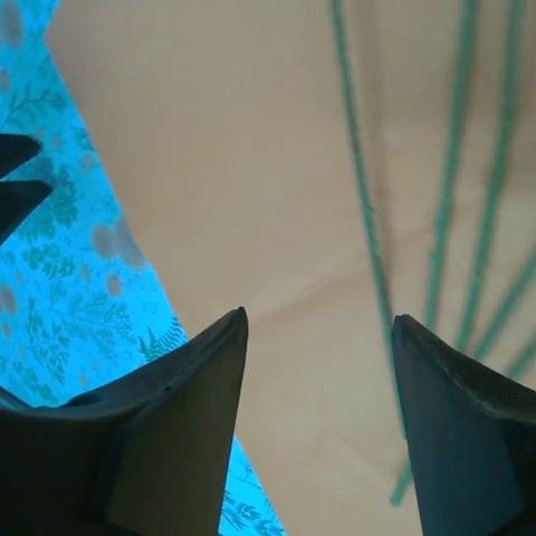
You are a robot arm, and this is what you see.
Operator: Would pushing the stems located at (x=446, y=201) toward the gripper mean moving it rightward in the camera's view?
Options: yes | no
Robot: no
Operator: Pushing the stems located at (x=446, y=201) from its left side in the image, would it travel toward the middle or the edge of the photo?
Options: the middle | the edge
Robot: the edge
